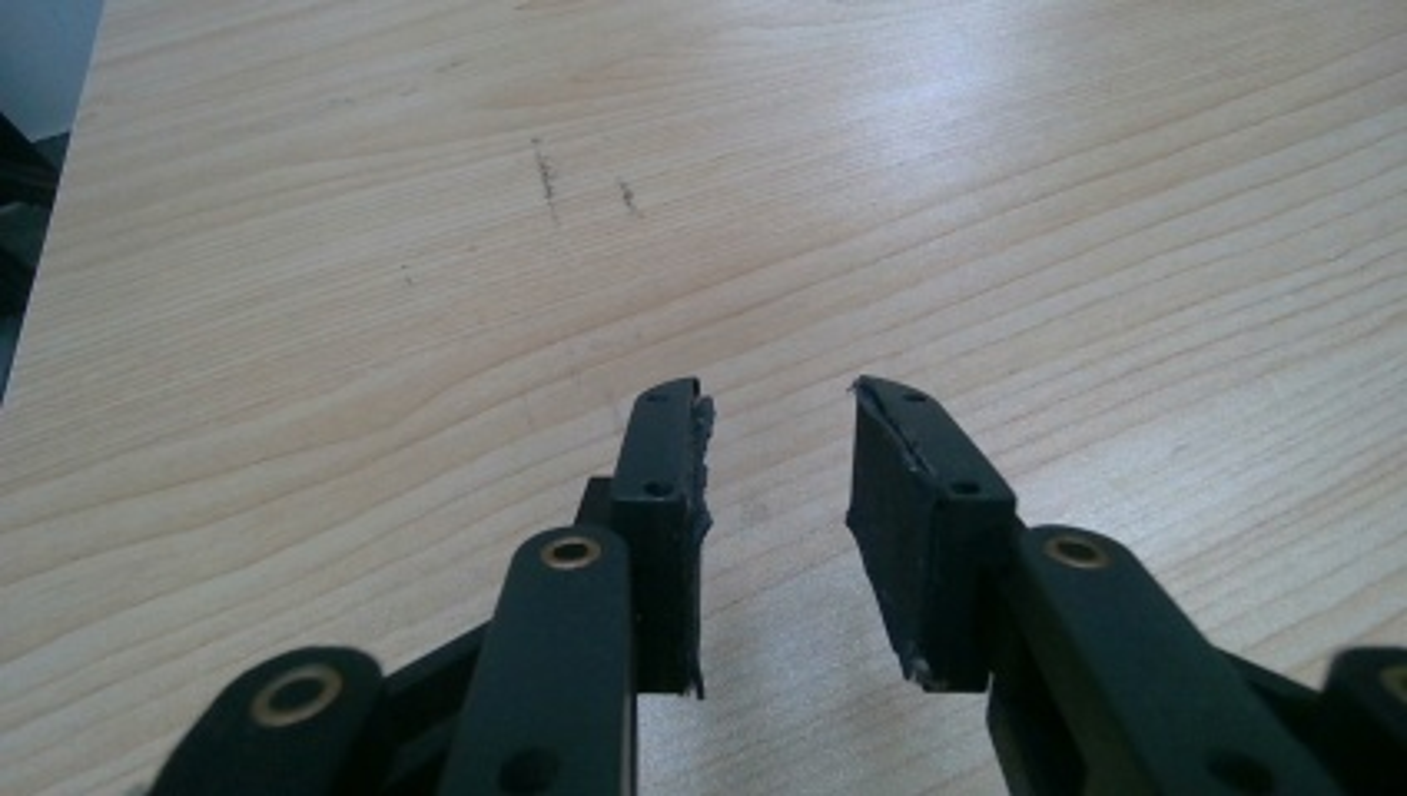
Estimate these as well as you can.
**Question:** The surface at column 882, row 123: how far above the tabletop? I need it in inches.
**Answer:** Approx. 0.0 inches

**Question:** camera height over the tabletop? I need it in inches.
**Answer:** Approx. 5.4 inches

